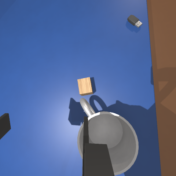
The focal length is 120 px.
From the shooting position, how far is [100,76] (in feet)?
0.951

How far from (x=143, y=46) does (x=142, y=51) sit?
0.015 metres

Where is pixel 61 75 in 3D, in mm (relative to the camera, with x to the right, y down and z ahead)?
(-68, -31, 302)

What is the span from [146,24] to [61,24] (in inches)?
8.73

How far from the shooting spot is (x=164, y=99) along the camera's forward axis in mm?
913

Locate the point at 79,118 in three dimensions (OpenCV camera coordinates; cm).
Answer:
(-2.1, 7.1, 27.7)

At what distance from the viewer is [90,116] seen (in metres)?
0.171

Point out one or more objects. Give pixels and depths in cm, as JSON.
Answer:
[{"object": "block", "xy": [85, 86], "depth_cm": 25.9}, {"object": "mug", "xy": [111, 136], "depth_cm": 25.9}, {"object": "USB stick", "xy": [134, 21], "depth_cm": 29.5}]

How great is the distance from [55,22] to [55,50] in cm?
8.7

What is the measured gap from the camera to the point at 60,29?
32.8 cm

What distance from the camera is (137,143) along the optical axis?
15.8cm

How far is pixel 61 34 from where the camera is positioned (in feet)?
1.066

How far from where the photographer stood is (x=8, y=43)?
34.1 centimetres

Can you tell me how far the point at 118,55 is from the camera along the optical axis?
294 millimetres

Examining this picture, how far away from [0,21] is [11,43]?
0.098m
